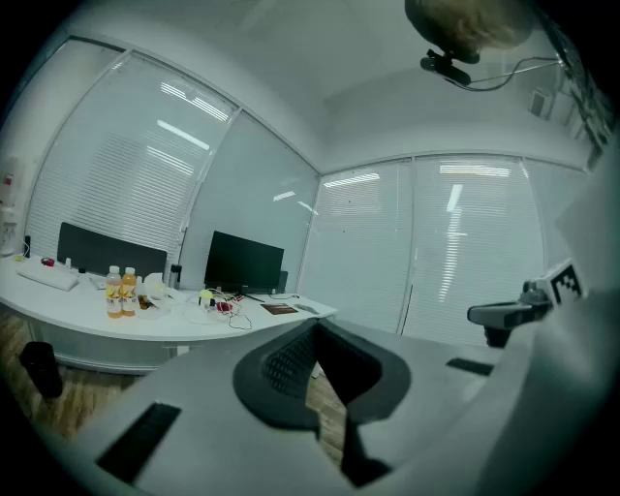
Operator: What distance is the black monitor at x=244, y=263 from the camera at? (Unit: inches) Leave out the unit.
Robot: 42
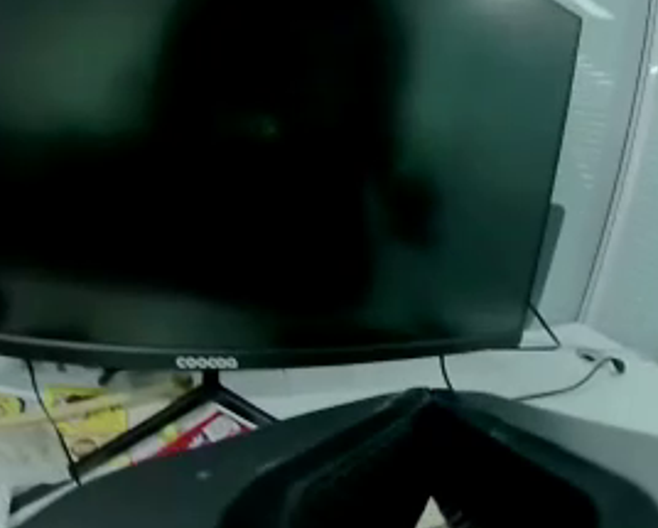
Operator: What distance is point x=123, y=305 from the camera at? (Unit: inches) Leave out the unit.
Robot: 10
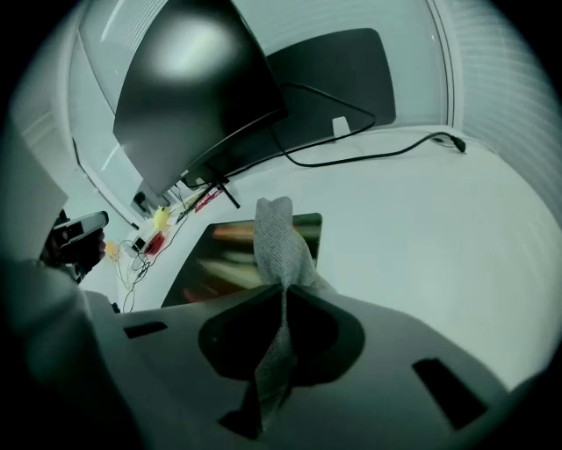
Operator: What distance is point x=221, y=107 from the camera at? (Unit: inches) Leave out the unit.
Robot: 7
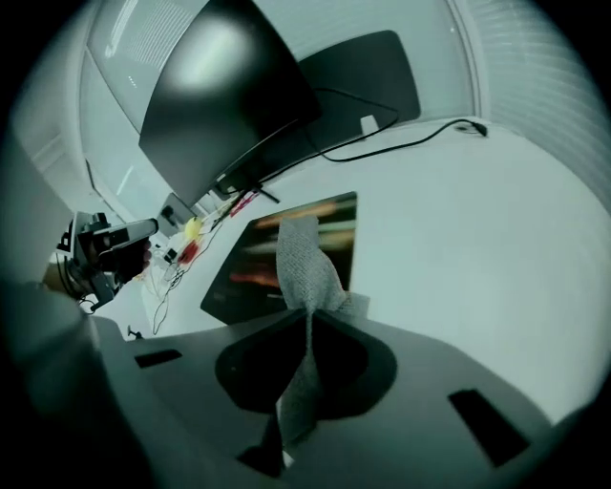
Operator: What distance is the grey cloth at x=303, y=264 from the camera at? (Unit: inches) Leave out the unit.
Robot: 5
